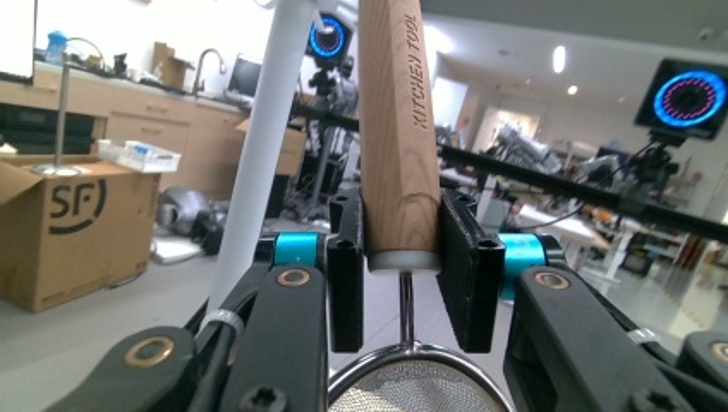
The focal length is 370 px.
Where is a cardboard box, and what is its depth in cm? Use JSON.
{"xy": [76, 220], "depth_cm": 140.6}
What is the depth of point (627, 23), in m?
4.348
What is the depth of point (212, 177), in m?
3.033
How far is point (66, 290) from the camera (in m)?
1.446
